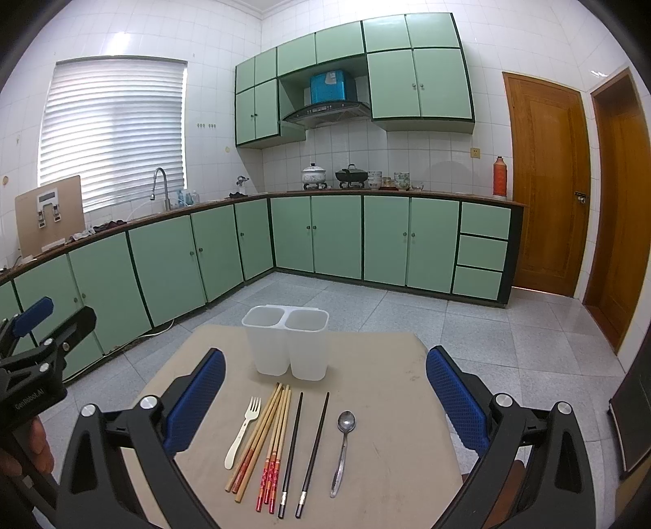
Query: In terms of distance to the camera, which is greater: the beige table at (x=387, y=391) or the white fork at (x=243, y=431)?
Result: I think the beige table.
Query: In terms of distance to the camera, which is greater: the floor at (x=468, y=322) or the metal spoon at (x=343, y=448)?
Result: I think the floor.
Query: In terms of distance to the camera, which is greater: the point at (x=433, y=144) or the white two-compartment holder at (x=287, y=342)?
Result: I think the point at (x=433, y=144).
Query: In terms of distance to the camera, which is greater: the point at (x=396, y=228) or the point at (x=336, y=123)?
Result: I think the point at (x=336, y=123).
